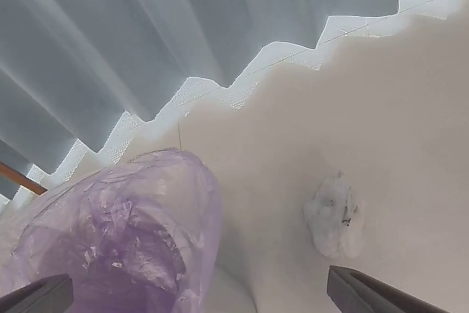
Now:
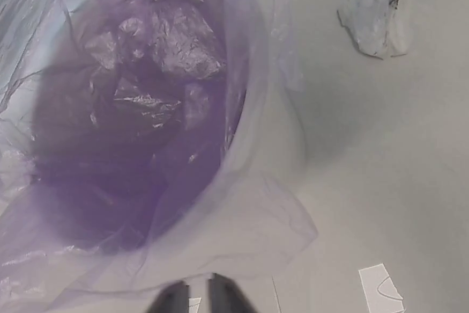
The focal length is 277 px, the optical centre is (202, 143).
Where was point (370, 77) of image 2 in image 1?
[322, 273]
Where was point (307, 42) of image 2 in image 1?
[273, 233]
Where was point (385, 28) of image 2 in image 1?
[338, 239]
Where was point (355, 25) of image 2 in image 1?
[313, 228]
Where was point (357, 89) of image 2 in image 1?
[310, 284]
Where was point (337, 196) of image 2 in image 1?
out of view
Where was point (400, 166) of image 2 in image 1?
out of view
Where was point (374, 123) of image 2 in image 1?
out of view
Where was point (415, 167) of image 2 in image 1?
out of view
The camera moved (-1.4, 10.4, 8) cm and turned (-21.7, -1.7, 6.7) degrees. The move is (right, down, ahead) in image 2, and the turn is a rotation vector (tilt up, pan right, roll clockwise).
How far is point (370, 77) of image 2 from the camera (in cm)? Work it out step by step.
In image 1: (322, 273)
Lens distortion: too large to triangulate
Depth ≈ 31.2 cm
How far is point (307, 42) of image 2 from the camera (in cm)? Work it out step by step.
In image 1: (273, 233)
Lens distortion: too large to triangulate
Depth ≈ 36.3 cm
